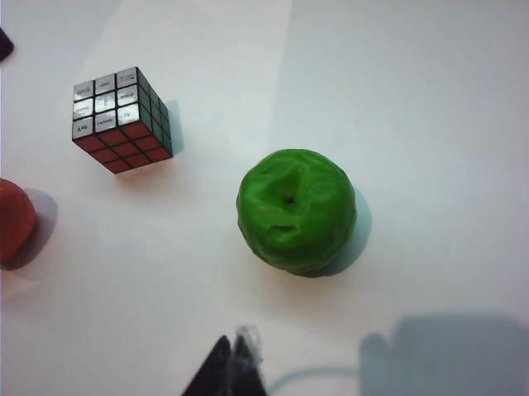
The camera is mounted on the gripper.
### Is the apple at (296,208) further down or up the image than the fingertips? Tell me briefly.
In the image, the apple at (296,208) appears further up.

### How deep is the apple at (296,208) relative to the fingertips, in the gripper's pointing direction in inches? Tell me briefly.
Close to 4.9 inches.

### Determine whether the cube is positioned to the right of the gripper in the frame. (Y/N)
N

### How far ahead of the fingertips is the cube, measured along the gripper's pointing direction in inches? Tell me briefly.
Roughly 8.3 inches ahead of the tips.

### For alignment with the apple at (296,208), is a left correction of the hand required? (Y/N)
N

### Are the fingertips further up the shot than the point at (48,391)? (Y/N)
Y.

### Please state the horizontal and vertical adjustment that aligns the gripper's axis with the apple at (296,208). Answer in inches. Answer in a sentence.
The gripper should go 0.9 inches right and 1.6 inches down.

